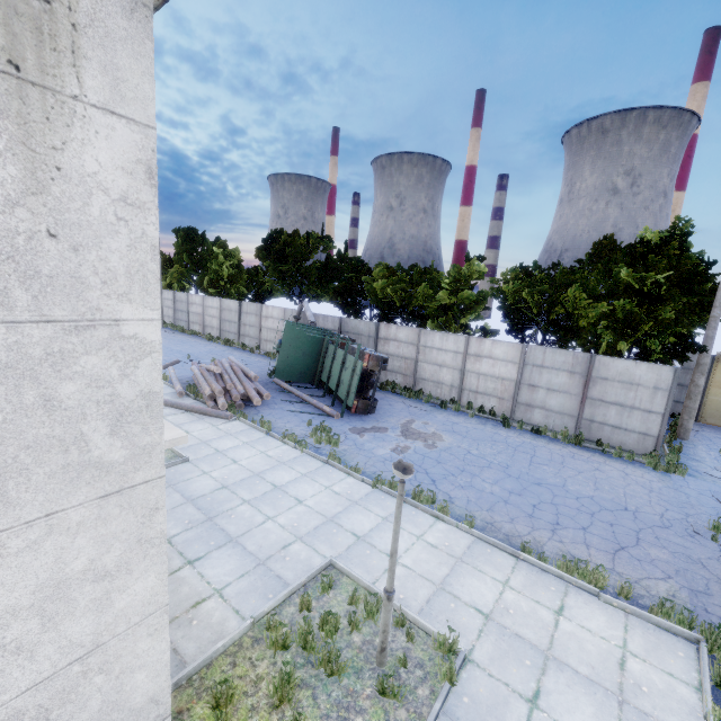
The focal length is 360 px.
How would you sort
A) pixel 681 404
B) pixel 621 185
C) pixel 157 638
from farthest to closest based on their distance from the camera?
pixel 621 185
pixel 681 404
pixel 157 638

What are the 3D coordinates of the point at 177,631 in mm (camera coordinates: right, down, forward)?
(-2973, 4401, 5855)

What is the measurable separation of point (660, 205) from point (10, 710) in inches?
3969

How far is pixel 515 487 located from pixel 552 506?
45.4 inches

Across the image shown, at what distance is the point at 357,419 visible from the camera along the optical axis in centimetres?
1591

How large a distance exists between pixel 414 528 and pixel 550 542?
3.34m

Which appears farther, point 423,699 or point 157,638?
point 423,699

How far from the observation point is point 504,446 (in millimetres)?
14320

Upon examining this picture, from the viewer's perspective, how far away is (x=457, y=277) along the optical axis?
20391mm

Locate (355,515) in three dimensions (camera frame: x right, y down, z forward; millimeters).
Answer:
(-130, 3961, 9219)

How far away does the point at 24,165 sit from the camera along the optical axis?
2.13m

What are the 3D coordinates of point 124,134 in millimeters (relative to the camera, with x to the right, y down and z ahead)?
(-1621, -1552, 2477)

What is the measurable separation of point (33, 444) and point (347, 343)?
43.0 feet

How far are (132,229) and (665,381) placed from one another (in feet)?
57.6

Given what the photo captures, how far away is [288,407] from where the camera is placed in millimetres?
16734

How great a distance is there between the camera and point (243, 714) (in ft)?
15.8

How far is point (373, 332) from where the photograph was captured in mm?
22016

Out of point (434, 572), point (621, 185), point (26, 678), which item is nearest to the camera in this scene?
point (26, 678)

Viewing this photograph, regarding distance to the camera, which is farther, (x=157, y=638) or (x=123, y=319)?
(x=157, y=638)

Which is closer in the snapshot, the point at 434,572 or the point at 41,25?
the point at 41,25

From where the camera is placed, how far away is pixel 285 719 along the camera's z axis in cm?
480

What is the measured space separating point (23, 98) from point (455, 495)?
11126 mm

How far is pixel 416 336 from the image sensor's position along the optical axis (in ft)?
66.8
